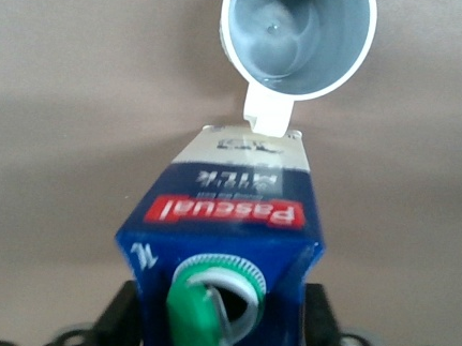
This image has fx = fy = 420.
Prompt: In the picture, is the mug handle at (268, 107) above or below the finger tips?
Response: above

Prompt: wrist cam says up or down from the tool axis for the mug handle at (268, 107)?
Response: up

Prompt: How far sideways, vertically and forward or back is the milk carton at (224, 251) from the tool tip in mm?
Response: 3 to the right, 39 up, 38 back

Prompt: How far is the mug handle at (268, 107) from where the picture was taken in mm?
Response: 232

